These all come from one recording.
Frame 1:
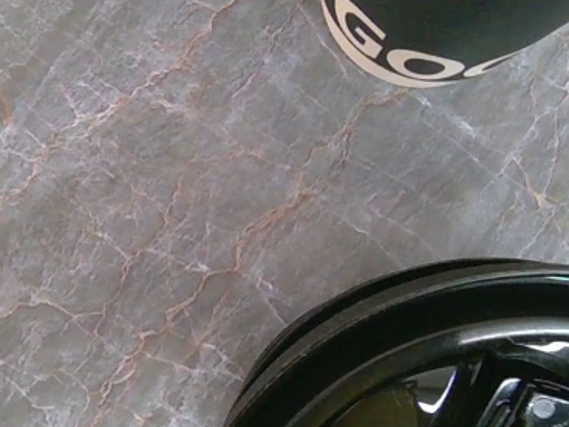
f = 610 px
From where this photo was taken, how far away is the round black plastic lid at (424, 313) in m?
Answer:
0.080
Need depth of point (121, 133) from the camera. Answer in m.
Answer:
0.179
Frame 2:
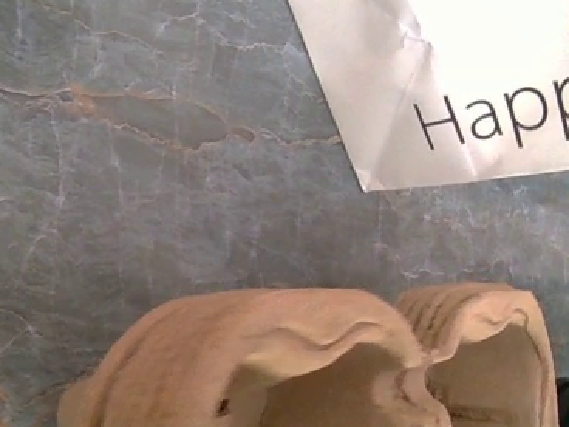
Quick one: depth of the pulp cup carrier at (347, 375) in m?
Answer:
0.178
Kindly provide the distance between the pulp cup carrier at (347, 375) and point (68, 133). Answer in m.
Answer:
0.110
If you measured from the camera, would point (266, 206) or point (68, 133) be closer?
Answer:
point (68, 133)
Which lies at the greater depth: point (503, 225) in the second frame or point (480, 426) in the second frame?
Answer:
point (503, 225) in the second frame
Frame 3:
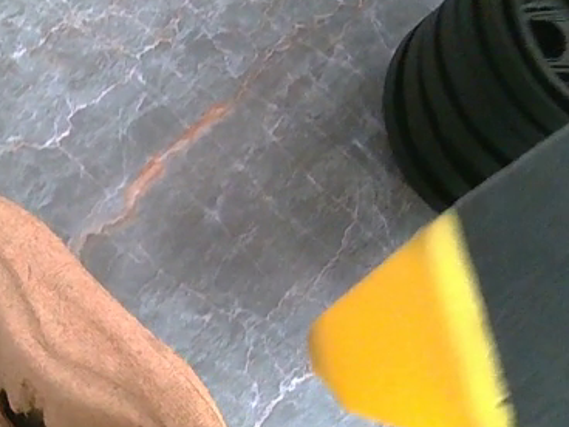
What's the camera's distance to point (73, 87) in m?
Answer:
0.197
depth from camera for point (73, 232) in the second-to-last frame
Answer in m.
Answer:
0.180
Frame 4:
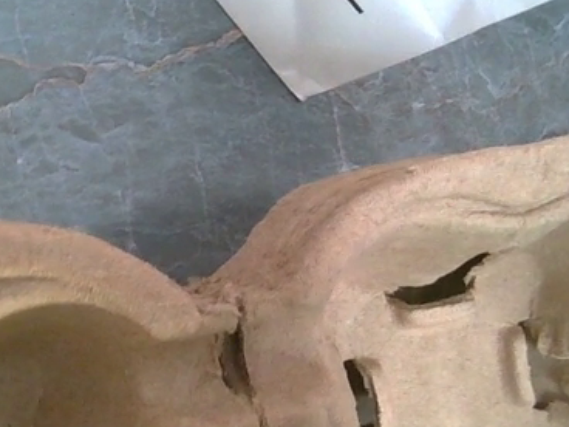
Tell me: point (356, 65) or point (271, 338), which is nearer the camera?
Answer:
point (271, 338)
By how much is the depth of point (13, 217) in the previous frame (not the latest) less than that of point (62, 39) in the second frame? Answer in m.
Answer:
0.080
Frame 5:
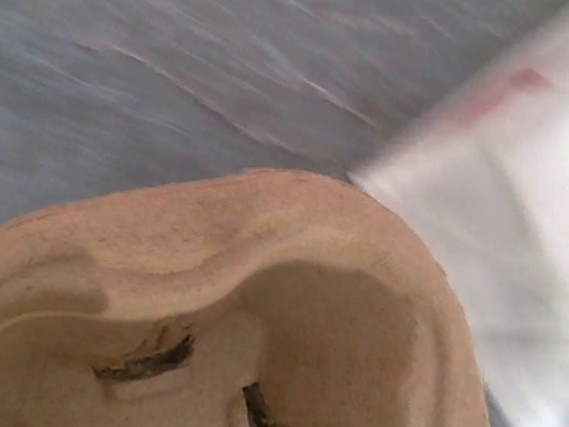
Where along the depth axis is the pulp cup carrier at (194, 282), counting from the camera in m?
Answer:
0.096
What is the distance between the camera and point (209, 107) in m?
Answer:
0.167
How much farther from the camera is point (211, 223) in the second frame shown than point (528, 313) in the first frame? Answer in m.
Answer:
0.135
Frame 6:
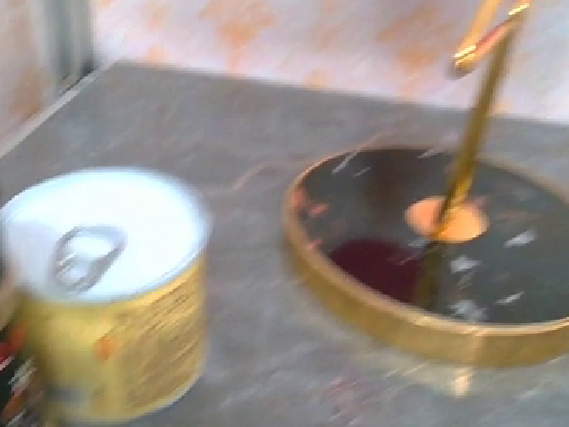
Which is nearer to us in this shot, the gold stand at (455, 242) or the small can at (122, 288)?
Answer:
small can
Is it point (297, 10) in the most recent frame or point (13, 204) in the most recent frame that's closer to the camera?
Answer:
point (13, 204) in the most recent frame
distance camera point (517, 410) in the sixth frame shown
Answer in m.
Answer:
0.236
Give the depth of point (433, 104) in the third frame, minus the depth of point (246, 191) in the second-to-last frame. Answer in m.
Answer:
0.095
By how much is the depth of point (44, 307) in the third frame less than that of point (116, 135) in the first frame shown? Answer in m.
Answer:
0.080
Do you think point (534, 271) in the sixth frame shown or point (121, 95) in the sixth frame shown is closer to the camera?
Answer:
point (534, 271) in the sixth frame shown
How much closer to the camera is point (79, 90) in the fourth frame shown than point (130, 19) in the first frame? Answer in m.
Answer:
0.037
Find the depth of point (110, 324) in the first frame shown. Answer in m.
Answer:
0.169
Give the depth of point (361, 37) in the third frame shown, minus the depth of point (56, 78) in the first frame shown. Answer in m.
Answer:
0.079
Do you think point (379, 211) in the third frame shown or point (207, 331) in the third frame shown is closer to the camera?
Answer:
point (207, 331) in the third frame shown
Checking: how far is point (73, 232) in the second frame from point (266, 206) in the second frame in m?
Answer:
0.080
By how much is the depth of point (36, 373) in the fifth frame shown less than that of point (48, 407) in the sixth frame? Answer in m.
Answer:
0.072
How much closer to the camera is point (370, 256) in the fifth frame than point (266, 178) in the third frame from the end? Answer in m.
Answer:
0.067
